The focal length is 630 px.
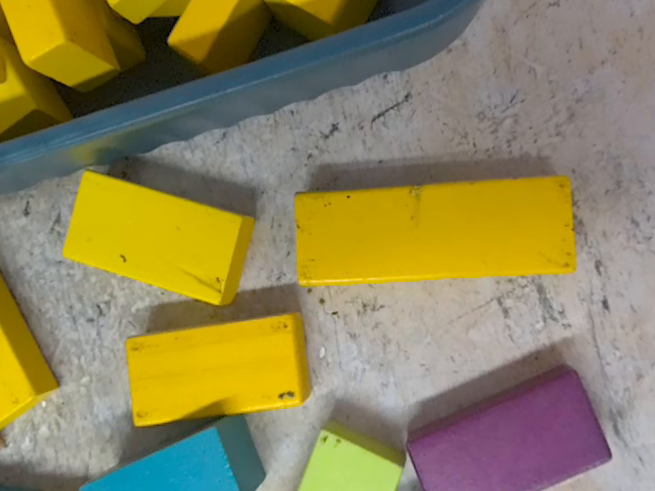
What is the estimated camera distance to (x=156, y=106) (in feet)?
0.543

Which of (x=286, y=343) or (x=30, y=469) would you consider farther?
(x=30, y=469)

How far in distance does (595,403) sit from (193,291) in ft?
0.458

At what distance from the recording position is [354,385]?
0.220m

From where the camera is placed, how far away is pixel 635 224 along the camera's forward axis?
0.677 feet

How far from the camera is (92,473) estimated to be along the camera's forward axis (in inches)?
9.27

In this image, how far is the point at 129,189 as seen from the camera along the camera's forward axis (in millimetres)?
222

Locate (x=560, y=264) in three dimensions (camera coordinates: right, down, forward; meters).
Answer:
(0.075, 0.006, 0.196)

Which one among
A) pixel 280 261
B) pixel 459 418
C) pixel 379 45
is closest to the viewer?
pixel 379 45

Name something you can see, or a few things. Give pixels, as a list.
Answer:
- bin (203, 109)

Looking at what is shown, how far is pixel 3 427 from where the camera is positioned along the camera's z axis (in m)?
0.235

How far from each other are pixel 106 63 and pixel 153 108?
0.043 meters

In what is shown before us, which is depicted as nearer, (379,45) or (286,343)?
(379,45)

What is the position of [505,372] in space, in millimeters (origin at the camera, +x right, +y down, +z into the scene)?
(62, 40, 211)

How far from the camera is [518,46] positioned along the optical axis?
8.50 inches

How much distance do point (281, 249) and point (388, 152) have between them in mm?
50

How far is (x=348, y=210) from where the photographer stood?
208 millimetres

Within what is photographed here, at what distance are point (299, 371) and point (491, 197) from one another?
83 millimetres
